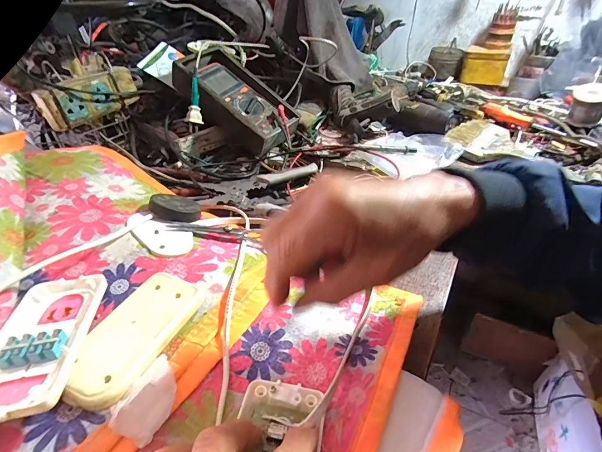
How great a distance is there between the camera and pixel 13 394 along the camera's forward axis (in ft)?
0.752

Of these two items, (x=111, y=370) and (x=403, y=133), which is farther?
(x=403, y=133)

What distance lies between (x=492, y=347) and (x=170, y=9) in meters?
1.337

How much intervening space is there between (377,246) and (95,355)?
21.9 centimetres

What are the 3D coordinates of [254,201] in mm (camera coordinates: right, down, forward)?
(-63, -34, 466)

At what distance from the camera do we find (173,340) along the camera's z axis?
0.282 meters

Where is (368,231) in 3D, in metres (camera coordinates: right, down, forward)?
(0.040, 0.003, 0.198)

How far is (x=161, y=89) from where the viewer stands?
60.4 centimetres

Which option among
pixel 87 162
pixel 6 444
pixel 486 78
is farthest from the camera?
pixel 486 78

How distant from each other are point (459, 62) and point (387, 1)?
269 millimetres

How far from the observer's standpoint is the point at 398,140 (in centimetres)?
59.0

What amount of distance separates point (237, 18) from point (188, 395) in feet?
2.758

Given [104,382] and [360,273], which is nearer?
[360,273]

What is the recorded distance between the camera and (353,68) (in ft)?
2.361

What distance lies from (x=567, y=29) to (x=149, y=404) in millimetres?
1048

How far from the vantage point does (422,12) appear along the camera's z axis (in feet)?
2.700

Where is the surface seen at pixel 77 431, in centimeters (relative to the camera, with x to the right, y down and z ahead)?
(-14.6, 13.4, 22.4)

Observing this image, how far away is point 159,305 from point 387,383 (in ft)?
0.647

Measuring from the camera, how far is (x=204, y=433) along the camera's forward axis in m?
0.184

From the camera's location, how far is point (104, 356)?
0.253 m

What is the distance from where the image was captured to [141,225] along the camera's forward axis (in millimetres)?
371

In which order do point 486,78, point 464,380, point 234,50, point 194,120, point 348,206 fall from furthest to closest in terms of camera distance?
point 464,380, point 486,78, point 234,50, point 194,120, point 348,206

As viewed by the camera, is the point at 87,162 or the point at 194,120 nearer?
the point at 87,162
